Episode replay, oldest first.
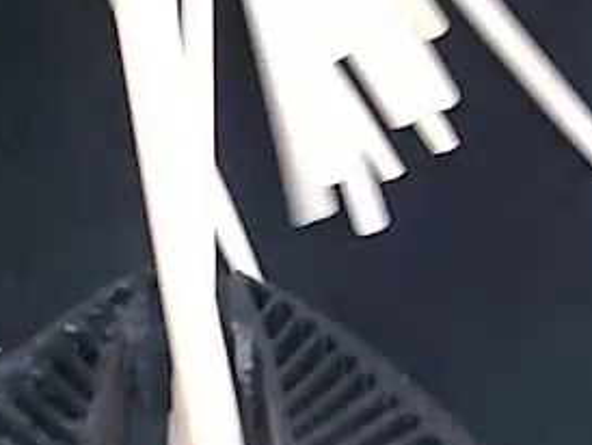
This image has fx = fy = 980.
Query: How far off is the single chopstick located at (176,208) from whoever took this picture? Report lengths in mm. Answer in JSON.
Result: {"estimate_mm": 122}
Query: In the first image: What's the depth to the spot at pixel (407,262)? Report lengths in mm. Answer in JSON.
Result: {"estimate_mm": 251}
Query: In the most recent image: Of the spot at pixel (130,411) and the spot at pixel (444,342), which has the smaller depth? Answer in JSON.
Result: {"estimate": "spot at pixel (130,411)"}
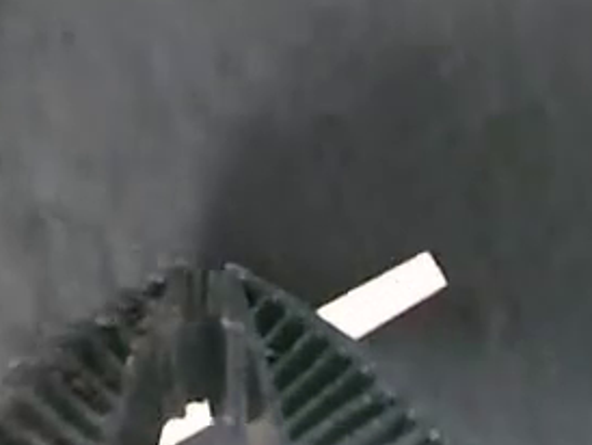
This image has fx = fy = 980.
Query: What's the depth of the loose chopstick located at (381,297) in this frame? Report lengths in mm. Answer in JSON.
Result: {"estimate_mm": 135}
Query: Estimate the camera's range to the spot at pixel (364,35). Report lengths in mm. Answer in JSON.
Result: {"estimate_mm": 125}
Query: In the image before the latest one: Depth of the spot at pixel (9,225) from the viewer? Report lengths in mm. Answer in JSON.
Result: {"estimate_mm": 219}
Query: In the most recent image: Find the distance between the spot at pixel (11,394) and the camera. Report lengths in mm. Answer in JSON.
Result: {"estimate_mm": 102}
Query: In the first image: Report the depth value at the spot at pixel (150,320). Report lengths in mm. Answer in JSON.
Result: {"estimate_mm": 120}
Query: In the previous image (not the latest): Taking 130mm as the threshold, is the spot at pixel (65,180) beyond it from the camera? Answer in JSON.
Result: {"estimate": true}
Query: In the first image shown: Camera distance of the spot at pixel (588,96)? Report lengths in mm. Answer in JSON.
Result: {"estimate_mm": 265}
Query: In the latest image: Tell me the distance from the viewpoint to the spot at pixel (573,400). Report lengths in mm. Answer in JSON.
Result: {"estimate_mm": 135}
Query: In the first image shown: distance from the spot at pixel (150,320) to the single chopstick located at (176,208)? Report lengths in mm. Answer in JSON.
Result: {"estimate_mm": 14}
